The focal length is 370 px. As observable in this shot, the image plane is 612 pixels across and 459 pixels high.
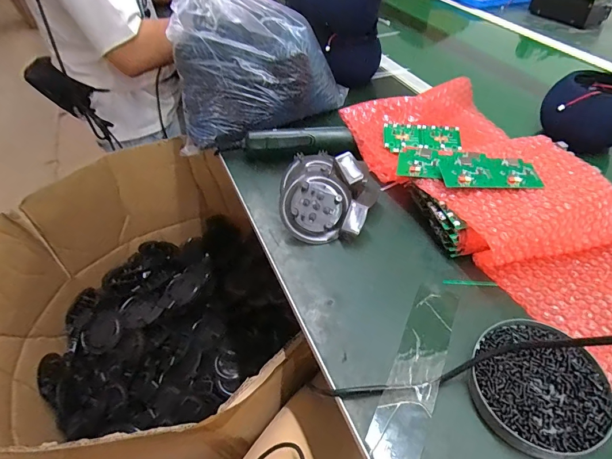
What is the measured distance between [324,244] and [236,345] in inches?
21.22

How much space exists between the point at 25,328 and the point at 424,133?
2.746 feet

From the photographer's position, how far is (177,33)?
564 mm

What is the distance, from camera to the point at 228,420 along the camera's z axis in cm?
45.4

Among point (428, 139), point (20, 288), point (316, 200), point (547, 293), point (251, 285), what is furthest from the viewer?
point (251, 285)

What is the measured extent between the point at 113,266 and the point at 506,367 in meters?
0.889

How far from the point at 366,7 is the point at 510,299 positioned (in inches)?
22.46

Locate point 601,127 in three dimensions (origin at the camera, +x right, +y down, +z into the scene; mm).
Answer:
(463, -160, 538)

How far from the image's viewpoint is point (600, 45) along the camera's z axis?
39.44 inches

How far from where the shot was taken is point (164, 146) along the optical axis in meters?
0.849

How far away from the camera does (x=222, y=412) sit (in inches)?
17.10

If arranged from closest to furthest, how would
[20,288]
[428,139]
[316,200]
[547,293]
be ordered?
[547,293], [316,200], [428,139], [20,288]

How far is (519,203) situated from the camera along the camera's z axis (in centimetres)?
39.2

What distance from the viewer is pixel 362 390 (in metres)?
0.328

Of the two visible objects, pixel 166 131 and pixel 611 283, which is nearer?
pixel 611 283

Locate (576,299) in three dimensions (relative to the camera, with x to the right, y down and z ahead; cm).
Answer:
(28.6, 7.4, 36.6)

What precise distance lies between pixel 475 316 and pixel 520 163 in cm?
20.6

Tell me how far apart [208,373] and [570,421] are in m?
0.753

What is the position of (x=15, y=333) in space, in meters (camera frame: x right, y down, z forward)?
(-0.550, 0.199, 0.780)

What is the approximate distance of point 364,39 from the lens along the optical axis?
2.283 ft

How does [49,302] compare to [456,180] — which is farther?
[49,302]

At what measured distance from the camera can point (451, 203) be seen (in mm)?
402

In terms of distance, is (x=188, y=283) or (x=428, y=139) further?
(x=188, y=283)
